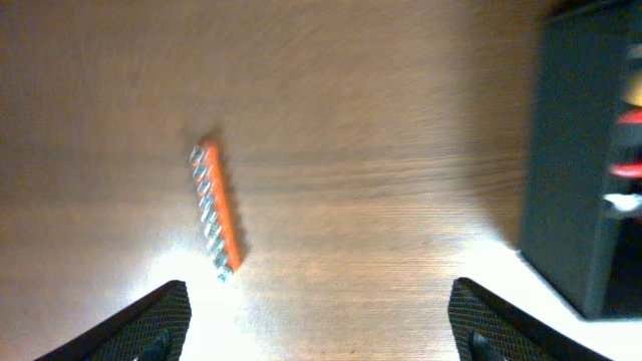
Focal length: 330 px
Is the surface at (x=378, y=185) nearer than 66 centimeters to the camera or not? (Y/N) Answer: Y.
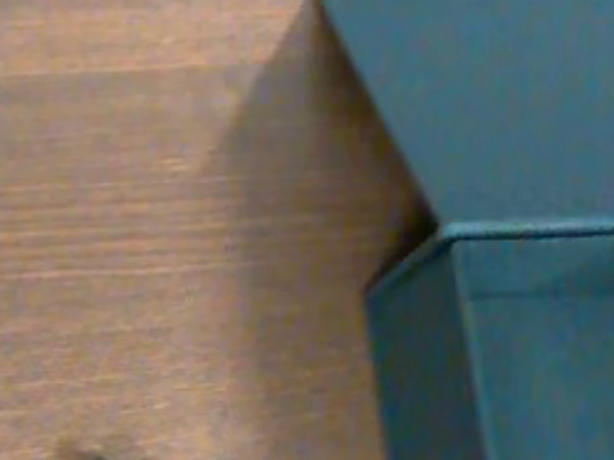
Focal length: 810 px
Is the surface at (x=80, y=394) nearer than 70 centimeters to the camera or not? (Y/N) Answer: Y.
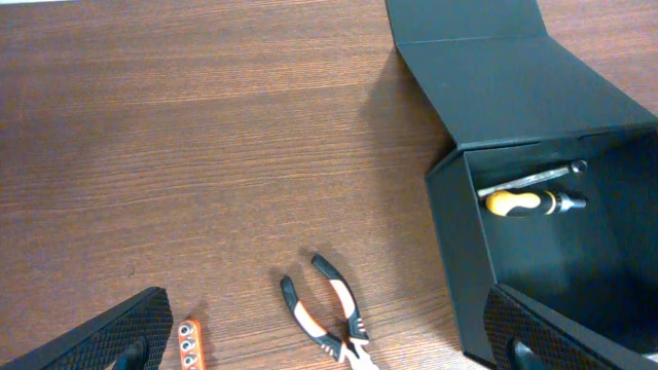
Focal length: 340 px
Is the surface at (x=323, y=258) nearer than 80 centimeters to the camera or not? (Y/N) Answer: Y.
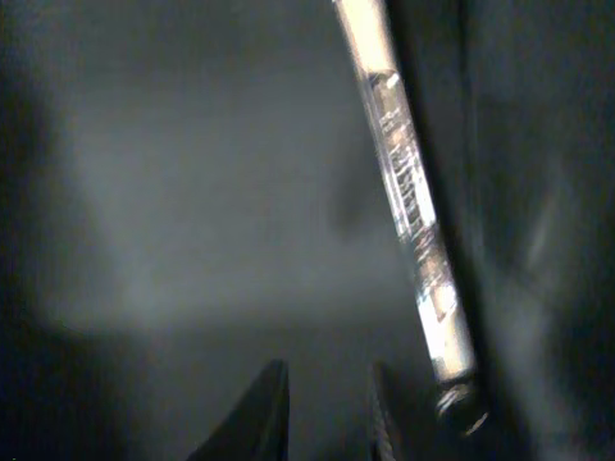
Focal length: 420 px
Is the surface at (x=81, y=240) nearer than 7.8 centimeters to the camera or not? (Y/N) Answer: N.
